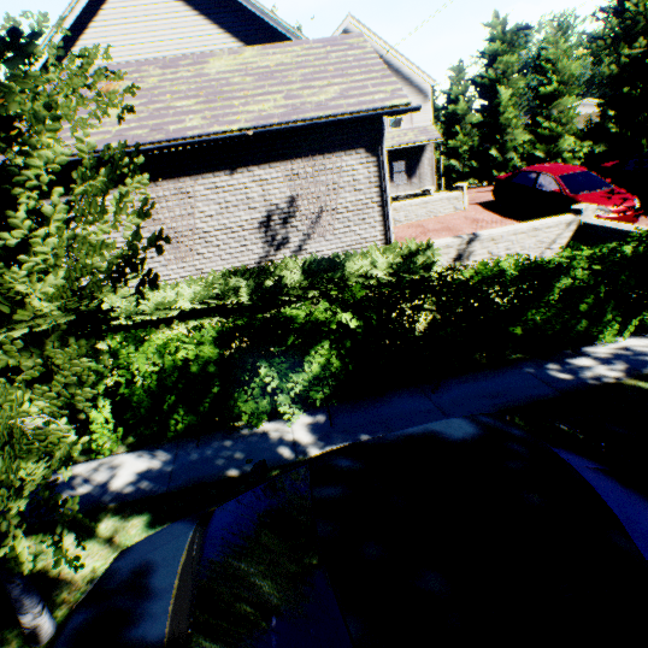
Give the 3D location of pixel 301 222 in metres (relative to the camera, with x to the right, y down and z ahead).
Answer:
(-0.55, -2.46, 9.12)

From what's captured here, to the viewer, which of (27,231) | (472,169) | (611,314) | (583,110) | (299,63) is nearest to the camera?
(27,231)

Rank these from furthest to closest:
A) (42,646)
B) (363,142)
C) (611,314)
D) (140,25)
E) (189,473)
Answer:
1. (140,25)
2. (363,142)
3. (611,314)
4. (189,473)
5. (42,646)

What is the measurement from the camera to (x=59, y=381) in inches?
81.2

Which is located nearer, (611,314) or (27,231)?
(27,231)

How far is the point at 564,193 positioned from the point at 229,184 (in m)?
10.6

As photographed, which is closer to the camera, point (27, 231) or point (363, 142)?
point (27, 231)

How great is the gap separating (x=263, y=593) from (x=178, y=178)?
26.7 ft

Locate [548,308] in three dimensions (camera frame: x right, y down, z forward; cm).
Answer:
(379, -28, 672)

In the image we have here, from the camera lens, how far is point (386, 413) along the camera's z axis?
239 inches

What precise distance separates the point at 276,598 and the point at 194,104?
944cm

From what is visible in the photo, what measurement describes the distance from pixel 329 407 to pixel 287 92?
7.26m

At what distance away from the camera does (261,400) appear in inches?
245

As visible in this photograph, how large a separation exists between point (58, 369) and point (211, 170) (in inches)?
268

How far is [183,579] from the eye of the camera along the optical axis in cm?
278

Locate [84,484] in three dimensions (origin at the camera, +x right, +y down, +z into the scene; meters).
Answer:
(-3.41, 2.27, 5.46)

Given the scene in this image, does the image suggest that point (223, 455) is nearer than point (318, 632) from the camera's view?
No

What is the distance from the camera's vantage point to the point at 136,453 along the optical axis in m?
5.98

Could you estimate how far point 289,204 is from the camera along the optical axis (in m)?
8.92

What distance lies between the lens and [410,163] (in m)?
26.4

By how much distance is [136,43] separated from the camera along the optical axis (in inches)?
518

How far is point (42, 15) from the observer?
3.28m

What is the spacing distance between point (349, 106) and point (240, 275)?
4508 mm
